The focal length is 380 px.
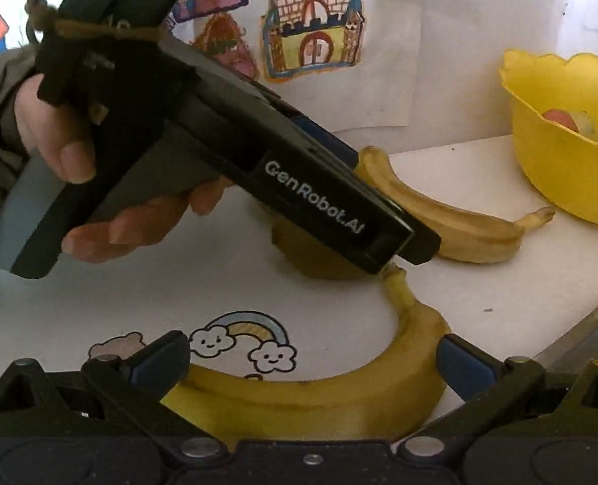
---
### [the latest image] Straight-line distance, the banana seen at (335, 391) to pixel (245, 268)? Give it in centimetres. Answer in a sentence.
The segment joining the banana seen at (335, 391) and pixel (245, 268) has a length of 11.1 centimetres.

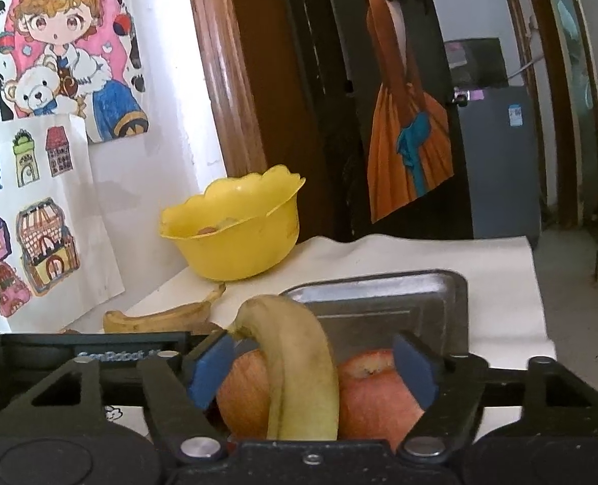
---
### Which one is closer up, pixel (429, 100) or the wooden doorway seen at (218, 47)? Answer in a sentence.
Looking at pixel (429, 100) and the wooden doorway seen at (218, 47), the camera sits closer to the wooden doorway seen at (218, 47).

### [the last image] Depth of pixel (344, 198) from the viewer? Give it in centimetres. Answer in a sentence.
Pixel (344, 198) lies at roughly 83.7 centimetres from the camera.

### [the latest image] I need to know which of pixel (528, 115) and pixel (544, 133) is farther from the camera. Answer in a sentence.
Of pixel (528, 115) and pixel (544, 133), the more remote from the camera is pixel (544, 133).

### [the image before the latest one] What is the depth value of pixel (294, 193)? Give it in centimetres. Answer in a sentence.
Pixel (294, 193) is at a depth of 12.3 centimetres.

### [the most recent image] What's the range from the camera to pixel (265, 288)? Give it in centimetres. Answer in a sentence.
Seen from the camera, pixel (265, 288) lies at a depth of 46.3 centimetres.

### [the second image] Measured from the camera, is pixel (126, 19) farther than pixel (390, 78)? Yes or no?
no

